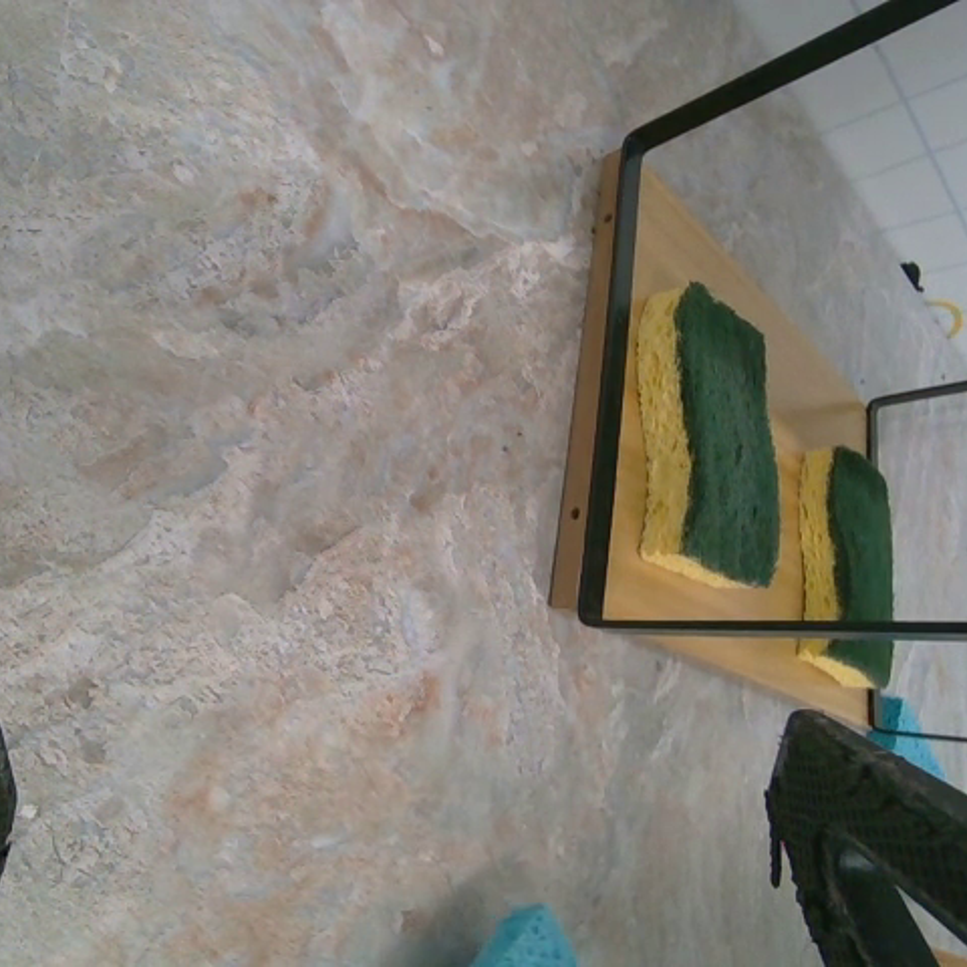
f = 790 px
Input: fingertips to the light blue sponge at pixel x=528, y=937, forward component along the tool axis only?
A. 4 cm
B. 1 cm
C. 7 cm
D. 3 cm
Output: C
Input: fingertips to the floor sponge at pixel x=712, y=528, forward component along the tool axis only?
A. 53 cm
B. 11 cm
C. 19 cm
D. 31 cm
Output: C
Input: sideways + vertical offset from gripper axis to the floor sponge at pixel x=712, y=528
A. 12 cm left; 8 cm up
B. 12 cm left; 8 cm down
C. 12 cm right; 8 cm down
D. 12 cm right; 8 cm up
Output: C
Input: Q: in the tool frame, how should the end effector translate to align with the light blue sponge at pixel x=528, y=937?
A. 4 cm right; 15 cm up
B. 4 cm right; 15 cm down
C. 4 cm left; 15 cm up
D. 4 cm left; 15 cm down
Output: B
